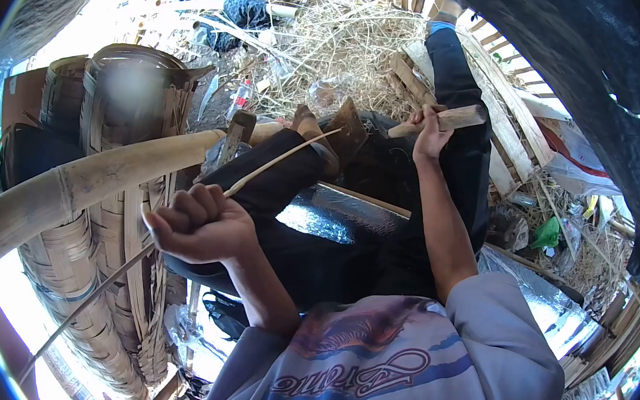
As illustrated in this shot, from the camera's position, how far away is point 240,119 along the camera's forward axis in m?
0.54

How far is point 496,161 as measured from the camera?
58.7 cm

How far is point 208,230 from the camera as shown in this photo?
191mm

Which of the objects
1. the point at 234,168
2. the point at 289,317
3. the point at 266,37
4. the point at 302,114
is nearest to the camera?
the point at 289,317

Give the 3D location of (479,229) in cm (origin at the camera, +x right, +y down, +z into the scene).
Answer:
(31.5, 5.8, 38.6)

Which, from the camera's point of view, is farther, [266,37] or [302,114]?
[266,37]

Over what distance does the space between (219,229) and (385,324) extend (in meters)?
0.24

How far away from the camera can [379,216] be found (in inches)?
21.13

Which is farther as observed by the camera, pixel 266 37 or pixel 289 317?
pixel 266 37

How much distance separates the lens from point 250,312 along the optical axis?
0.932 ft

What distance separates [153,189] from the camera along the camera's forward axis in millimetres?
486

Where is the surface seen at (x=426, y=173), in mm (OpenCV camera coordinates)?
(194, -48, 400)

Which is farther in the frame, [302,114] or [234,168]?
[302,114]

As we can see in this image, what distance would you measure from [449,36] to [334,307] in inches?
30.17

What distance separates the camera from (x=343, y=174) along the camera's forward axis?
759 mm

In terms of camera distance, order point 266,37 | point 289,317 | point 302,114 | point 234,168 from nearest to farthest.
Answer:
1. point 289,317
2. point 234,168
3. point 302,114
4. point 266,37

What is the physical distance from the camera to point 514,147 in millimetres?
579

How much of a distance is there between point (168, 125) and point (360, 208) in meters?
0.51

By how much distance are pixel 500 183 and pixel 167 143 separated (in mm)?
919

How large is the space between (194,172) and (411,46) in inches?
31.60

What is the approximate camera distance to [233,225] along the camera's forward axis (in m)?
0.22

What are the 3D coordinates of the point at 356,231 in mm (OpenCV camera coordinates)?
(85, 72, 541)

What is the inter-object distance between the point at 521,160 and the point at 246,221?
0.84 meters
